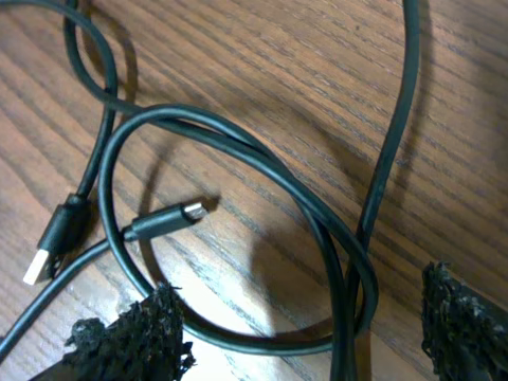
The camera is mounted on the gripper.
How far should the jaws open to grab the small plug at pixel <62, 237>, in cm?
About 1.2cm.
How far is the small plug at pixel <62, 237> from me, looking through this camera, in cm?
About 13.0cm.
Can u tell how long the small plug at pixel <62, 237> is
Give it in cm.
About 3.7cm.
